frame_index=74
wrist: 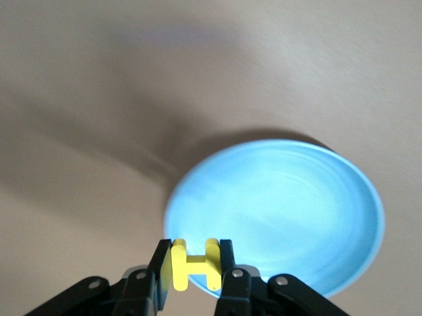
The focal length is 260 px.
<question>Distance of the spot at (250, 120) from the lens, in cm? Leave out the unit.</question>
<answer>21.7</answer>
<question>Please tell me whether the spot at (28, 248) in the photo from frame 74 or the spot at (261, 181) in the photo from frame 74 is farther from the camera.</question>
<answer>spot at (28, 248) in the photo from frame 74</answer>
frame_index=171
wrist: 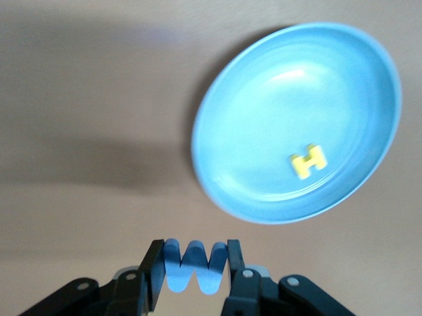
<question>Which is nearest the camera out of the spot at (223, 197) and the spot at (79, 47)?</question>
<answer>spot at (79, 47)</answer>
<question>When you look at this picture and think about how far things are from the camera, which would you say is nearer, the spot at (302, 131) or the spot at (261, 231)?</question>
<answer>spot at (302, 131)</answer>
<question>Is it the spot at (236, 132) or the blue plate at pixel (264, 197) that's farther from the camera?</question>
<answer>blue plate at pixel (264, 197)</answer>
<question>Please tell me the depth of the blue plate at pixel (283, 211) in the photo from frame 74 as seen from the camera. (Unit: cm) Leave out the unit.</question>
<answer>24.8</answer>
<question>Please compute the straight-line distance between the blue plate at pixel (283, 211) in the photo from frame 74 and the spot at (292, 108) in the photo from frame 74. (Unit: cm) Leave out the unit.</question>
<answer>10.0</answer>
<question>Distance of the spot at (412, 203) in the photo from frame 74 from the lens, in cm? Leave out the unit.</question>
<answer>23.9</answer>
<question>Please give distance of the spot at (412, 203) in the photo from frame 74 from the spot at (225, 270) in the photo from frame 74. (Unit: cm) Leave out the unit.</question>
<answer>21.8</answer>
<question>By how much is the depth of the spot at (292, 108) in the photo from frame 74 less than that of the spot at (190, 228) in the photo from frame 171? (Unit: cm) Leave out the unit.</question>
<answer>8.5</answer>
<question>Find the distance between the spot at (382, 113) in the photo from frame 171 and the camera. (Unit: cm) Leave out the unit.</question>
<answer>24.5</answer>
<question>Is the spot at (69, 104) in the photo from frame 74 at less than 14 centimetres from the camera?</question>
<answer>no</answer>
